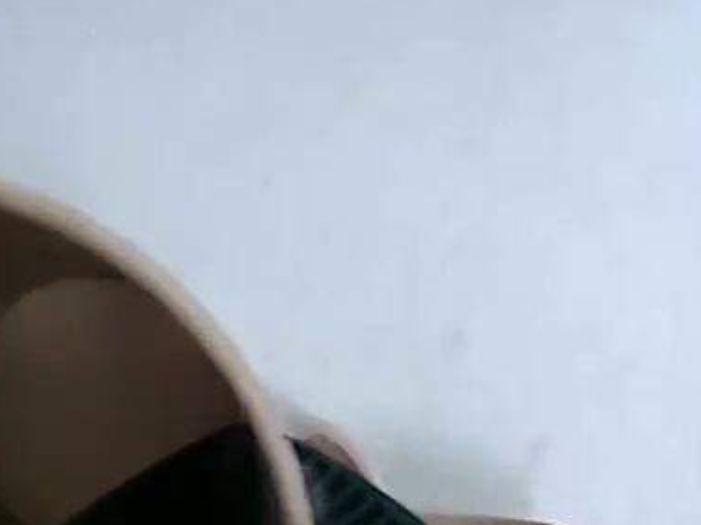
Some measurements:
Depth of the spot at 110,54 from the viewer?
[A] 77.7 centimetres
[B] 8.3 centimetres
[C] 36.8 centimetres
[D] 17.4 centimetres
C
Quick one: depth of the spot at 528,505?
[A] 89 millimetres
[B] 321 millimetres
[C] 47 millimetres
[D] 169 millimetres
B
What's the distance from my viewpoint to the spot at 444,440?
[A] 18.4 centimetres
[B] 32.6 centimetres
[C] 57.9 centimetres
B
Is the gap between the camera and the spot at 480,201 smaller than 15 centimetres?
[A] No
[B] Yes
A
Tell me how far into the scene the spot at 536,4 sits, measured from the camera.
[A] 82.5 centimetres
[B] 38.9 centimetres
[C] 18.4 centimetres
B
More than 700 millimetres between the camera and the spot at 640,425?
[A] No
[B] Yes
A
